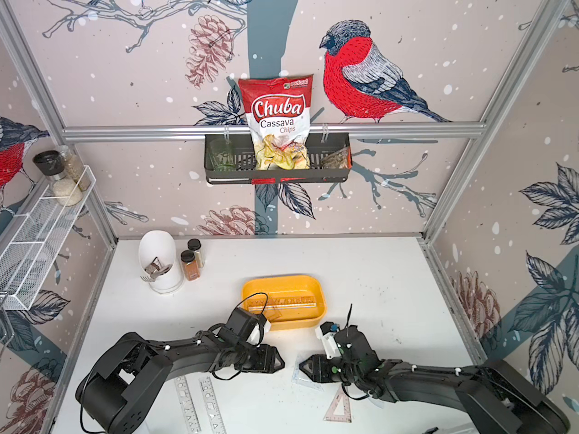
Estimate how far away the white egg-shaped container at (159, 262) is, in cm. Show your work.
Edge pixels: (153, 231), (165, 294)
Physical size: about 20.4 cm
Size in pixels = sqrt((165 - 153)^2 + (294 - 231)^2) = 64 px
Focal length: about 330 px
Distance from the camera = focal length * physical size / size in pixels = 330 * 20.4 / 64 = 105.2 cm
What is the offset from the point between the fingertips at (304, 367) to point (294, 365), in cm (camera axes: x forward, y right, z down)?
2.0, -2.5, 0.1
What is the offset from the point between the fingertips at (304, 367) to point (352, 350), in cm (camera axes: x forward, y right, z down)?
-17.8, 7.6, -9.2
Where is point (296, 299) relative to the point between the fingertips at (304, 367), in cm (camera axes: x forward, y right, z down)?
15.4, -0.2, -16.7
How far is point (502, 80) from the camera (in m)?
0.854
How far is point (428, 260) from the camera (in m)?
1.182
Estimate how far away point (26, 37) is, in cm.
78.2
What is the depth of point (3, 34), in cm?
74.7
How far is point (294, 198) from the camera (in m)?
1.185
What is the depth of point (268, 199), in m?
1.182
